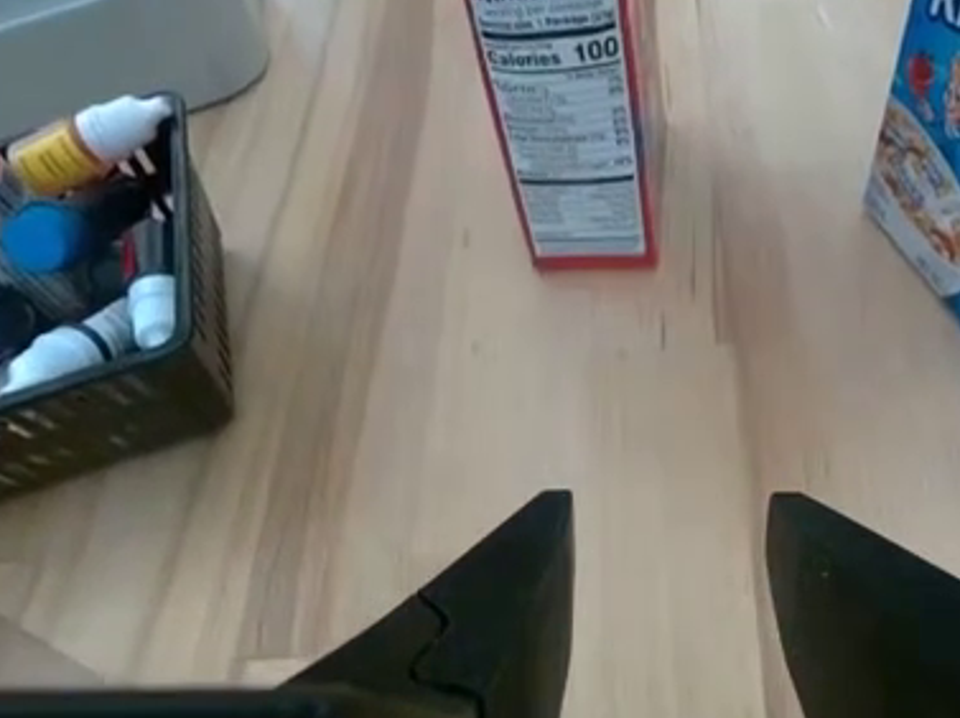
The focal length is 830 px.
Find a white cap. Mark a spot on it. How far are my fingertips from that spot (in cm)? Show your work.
Where the fingertips would meet: at (676, 536), depth ≈ 11.0 cm
White cap: at (115, 126), depth ≈ 25.1 cm
Forward = object depth - fingertip depth = 25.1 - 11.0 = 14.1 cm
Right of the fingertips ≈ -15.9 cm
Down from the fingertips ≈ -10.1 cm
Total distance = √(forward² + right² + down²) = √(14.1² + (-15.9)² + (-10.1)²) = 23.5 cm
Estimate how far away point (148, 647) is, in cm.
22.1
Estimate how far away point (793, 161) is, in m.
0.29
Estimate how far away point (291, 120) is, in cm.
33.6
